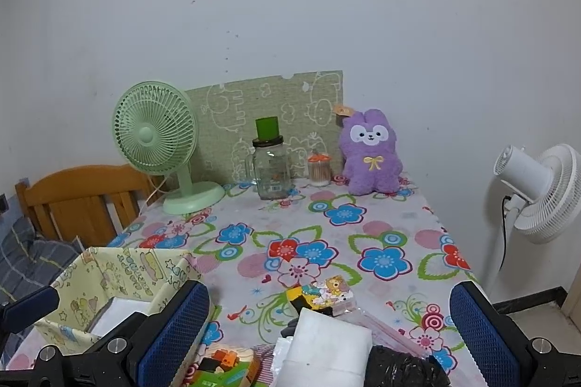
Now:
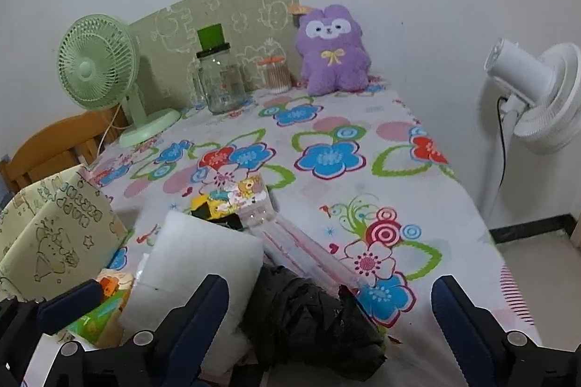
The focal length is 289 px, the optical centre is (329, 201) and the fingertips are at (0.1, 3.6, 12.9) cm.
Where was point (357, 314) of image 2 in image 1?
[442, 370]
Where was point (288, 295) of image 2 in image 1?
[400, 363]
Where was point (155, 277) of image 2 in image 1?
[304, 357]
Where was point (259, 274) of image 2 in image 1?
[370, 352]
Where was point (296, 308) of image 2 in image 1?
[407, 369]
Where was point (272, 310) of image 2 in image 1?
[388, 372]
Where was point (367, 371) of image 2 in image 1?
out of view
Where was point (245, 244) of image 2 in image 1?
[363, 334]
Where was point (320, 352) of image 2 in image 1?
out of view
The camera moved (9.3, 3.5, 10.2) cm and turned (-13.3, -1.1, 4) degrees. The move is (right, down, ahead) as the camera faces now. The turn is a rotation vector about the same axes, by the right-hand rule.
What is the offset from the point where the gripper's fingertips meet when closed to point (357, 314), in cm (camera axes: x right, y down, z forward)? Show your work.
In image 1: (442, 370)
Lens distortion: too large to triangulate
Depth ≈ 12.2 cm
Right of the camera ≈ 1.3 cm
Down from the camera ≈ 5.1 cm
Offset = (right, down, depth) − fingertips = (1.3, 5.1, 12.2) − (0.1, 3.6, 12.9) = (1.2, 1.5, -0.7) cm
If I closed now, would that point be between the fingertips? maybe
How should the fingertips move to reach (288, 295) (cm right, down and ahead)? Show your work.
In image 1: (400, 363)
Lens distortion: too large to triangulate
Depth ≈ 13.6 cm
Right of the camera ≈ -2.0 cm
Down from the camera ≈ 4.7 cm
Offset = (right, down, depth) − fingertips = (-2.0, 4.7, 13.6) − (0.1, 3.6, 12.9) = (-2.1, 1.1, 0.7) cm
If I closed now, would that point be between the fingertips? maybe
